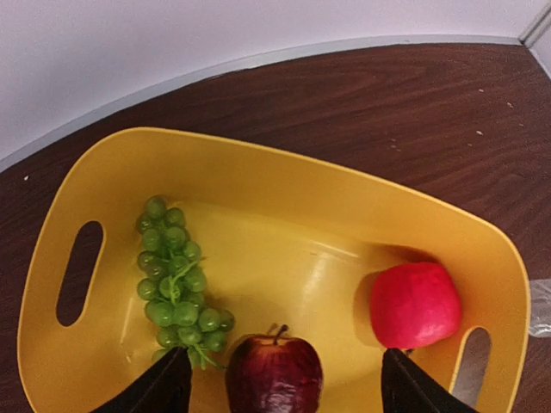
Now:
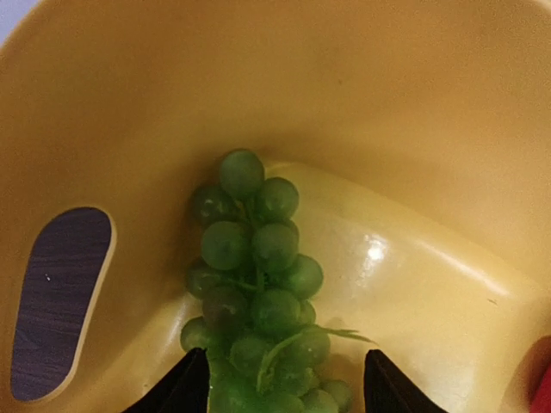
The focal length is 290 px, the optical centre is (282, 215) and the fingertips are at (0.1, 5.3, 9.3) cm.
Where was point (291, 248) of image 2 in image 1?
[181, 237]
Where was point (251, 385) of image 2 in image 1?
[170, 302]
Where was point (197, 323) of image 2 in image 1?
[144, 281]
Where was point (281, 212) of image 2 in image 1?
[175, 222]
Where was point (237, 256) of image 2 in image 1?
[157, 244]
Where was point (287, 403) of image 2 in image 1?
[189, 307]
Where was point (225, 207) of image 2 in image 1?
[151, 223]
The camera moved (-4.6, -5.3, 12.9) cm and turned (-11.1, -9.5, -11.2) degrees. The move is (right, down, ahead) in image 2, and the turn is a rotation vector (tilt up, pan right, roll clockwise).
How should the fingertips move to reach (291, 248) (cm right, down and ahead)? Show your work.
Same point in image 1: (181, 237)
Lens distortion: small
With the camera's turn undone = (181, 237) rotated by (11.1, 9.5, 11.2) degrees = (235, 166)
Disparity in y = 166 - 248 = -82 px
Pixels from centre = 166 - 215 = -49 px
Depth = (focal length * move down - pixels from centre * move ahead) / disparity = (290 * (-5.3) - (-49) * 12.9) / (-82) = (-1537 - (-632.1)) / (-82) = -904.9 / (-82) = 11.0 cm
Right of the camera = (x - centre x) * depth / focal length = (291 - 282) * 11.0 / 290 = 0.3 cm
Down from the camera = (y - centre y) * depth / focal length = (248 - 215) * 11.0 / 290 = 1.3 cm
Offset = (right, down, depth) - fingertips = (0.3, 1.3, 11.0) - (0.1, 5.3, 9.3) = (0.2, -4.0, 1.7) cm
Would closing now pinch that exact spot? no
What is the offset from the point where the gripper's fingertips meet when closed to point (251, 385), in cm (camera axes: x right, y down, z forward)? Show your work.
Same point in image 1: (170, 302)
Lens distortion: too large to triangulate
Depth ≈ 9.5 cm
Right of the camera ≈ -1.2 cm
Down from the camera ≈ 6.3 cm
Offset = (right, down, depth) - fingertips = (-1.2, 6.3, 9.5) - (0.1, 5.3, 9.3) = (-1.3, 1.0, 0.2) cm
Would closing now pinch that exact spot? maybe
